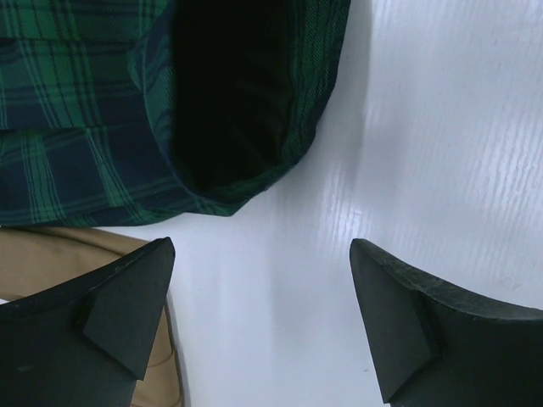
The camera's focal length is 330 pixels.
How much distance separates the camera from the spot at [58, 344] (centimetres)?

7.2

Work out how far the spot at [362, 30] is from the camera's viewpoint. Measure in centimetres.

18.1

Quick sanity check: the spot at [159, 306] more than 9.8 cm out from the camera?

Yes

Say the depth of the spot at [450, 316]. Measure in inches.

2.7

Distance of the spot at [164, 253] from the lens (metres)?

0.139

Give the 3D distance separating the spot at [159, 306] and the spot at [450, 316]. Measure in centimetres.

10.7

